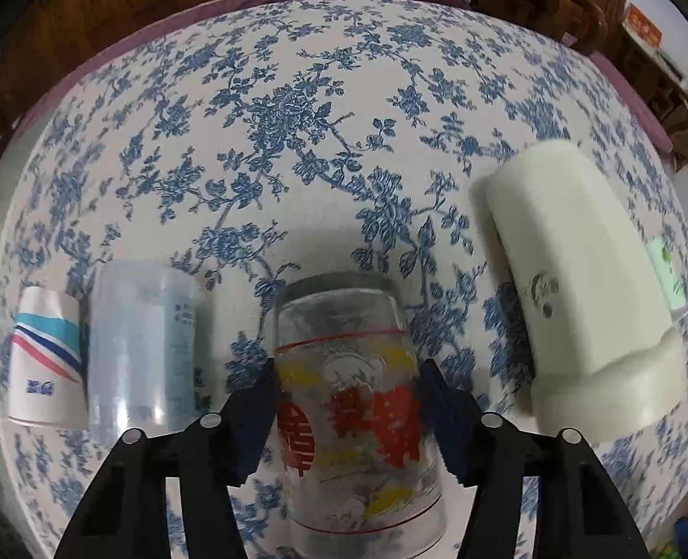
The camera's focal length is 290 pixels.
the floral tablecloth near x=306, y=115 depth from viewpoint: 7 inches.
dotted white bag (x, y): No dotted white bag in this image.
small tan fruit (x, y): Not found.
